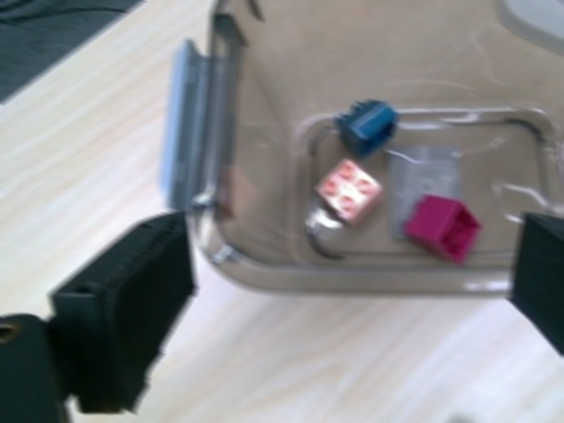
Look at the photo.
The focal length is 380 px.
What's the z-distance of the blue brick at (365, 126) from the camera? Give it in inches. 10 in
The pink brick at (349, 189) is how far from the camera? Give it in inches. 10 in
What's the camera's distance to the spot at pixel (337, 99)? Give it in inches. 12 in
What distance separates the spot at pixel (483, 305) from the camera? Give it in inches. 10 in
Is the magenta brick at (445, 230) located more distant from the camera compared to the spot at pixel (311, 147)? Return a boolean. False
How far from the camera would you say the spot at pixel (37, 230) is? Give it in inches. 13 in
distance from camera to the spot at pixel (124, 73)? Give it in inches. 14 in
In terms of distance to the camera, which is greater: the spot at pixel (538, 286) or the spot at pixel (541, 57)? The spot at pixel (541, 57)
